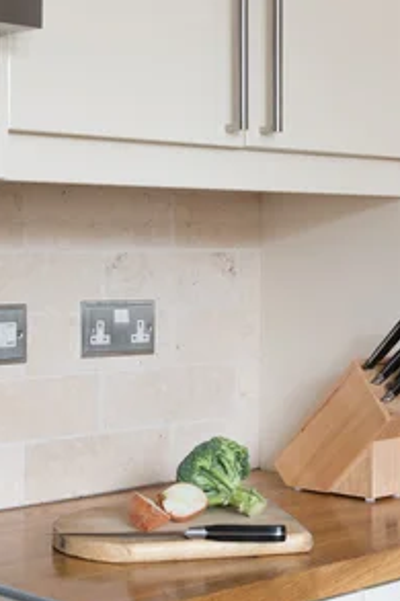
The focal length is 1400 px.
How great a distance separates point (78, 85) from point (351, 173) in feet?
1.89

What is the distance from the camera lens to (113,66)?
5.95ft

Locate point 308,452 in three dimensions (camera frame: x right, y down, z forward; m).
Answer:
(0.18, 0.25, 2.29)

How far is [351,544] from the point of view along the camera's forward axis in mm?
1887

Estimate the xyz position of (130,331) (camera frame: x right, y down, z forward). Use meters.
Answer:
(-0.12, 0.05, 2.33)

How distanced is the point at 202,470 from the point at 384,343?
397 mm

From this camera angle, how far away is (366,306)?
7.71 ft

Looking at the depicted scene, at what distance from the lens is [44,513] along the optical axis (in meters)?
2.12

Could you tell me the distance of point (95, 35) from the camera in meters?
1.79

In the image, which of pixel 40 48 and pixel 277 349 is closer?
pixel 40 48

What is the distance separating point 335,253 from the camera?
241 cm

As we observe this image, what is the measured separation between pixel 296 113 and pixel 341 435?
0.53 meters

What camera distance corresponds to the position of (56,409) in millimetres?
2223

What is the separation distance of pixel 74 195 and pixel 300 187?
0.38 metres

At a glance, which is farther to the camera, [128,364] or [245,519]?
[128,364]

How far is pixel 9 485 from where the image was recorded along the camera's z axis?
216 centimetres

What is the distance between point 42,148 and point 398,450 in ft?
2.68

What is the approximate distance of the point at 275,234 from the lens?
2.51 m

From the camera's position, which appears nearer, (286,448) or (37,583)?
(37,583)

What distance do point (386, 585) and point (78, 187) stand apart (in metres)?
0.81

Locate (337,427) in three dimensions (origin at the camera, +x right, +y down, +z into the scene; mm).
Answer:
(221, 205, 2243)
